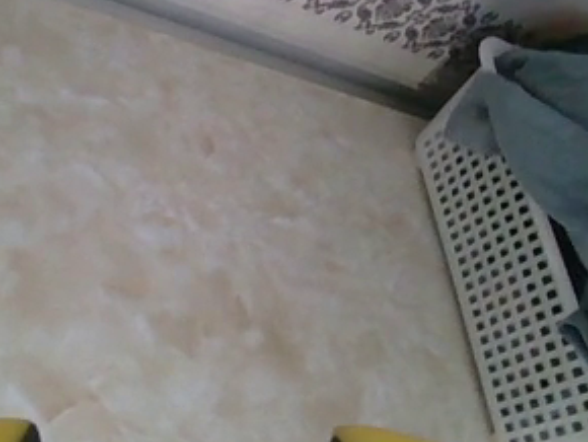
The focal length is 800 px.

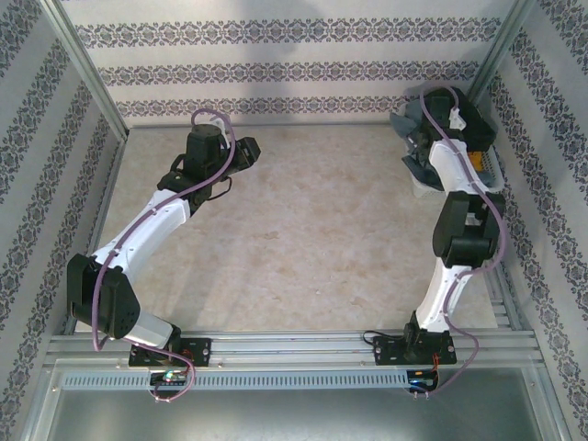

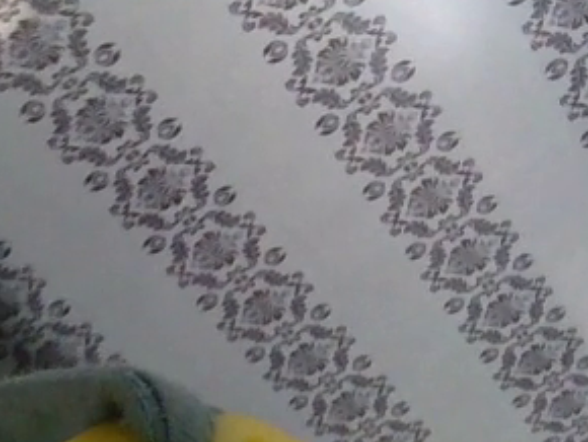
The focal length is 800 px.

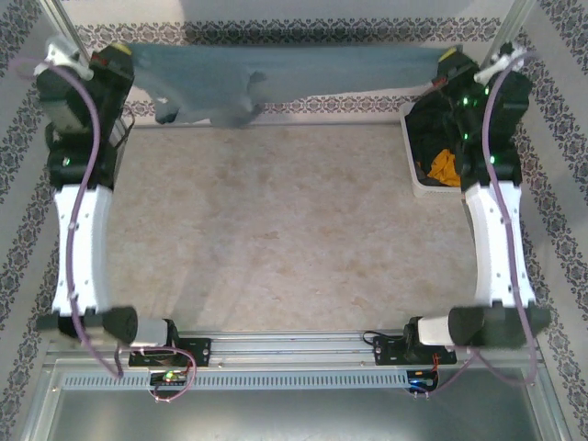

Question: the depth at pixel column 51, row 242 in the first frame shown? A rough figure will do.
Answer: The camera is 41 centimetres from pixel column 51, row 242 in the first frame shown.

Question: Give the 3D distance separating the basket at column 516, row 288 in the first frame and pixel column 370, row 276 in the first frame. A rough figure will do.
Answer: It comes to 10 centimetres.

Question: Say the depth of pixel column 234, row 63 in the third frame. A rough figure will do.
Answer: The camera is 46 centimetres from pixel column 234, row 63 in the third frame.

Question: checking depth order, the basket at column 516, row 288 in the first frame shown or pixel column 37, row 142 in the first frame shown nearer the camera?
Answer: Closer: pixel column 37, row 142 in the first frame shown

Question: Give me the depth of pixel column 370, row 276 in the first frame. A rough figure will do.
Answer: Roughly 59 centimetres from the viewpoint.

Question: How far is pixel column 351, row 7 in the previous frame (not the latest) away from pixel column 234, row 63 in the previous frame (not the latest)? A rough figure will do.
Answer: Best guess: 7 centimetres.

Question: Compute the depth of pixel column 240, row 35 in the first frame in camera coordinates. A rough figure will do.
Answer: Pixel column 240, row 35 in the first frame sits about 60 centimetres away.

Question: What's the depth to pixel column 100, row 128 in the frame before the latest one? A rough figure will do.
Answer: It's 46 centimetres away.

